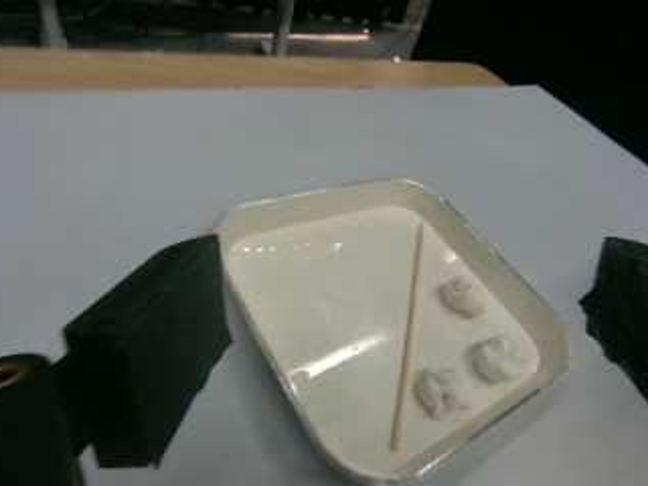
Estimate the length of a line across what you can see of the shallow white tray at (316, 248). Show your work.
Actual size ≈ 14.8 cm
Edges: (303, 193), (475, 436)
Size in the image = √((475 − 303)² + (436 − 193)²) = 298 px
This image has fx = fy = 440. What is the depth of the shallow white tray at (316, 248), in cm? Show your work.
Distance = focal length × actual size / size in the image = 440 × 14.8 / 298 = 21.9 cm
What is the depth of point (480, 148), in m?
0.387
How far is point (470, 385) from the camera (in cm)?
20.6
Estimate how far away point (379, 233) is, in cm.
26.4
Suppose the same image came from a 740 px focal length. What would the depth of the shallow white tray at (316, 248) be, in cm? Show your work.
Distance = focal length × actual size / size in the image = 740 × 14.8 / 298 = 36.8 cm
